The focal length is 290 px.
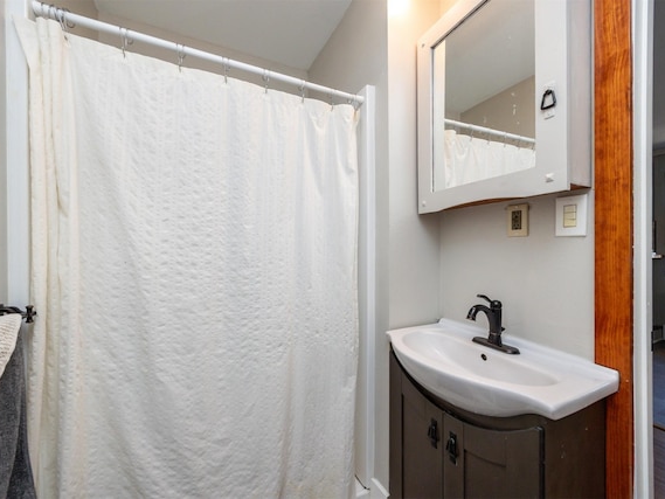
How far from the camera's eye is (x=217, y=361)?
1.05m

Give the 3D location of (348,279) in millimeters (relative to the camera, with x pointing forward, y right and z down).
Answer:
(1302, 70, 138)

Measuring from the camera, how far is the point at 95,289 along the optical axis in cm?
90

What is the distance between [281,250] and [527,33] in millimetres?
1113

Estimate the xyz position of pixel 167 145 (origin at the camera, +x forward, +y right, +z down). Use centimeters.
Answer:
(99, -58, -37)

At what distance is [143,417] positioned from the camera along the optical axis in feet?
3.12

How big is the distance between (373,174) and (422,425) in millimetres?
1031

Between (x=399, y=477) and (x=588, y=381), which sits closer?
(x=588, y=381)

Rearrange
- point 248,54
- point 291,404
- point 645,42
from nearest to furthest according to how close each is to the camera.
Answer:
point 645,42
point 291,404
point 248,54

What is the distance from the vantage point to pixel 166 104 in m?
0.99

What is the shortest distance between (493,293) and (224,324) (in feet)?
3.43

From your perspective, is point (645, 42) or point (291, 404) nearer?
point (645, 42)

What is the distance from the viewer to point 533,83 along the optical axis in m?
0.91

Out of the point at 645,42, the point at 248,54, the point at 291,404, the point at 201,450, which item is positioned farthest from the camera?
the point at 248,54

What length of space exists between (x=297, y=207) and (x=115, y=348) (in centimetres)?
82

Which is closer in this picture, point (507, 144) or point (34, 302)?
point (34, 302)

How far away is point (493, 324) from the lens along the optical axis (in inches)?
41.2

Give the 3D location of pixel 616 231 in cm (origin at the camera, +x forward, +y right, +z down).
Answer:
(80, 76, -5)

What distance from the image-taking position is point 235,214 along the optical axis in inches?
43.1

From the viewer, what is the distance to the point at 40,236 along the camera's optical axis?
2.68 feet

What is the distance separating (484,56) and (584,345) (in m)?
1.07

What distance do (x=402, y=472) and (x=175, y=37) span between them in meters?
2.55

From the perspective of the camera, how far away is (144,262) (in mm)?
949
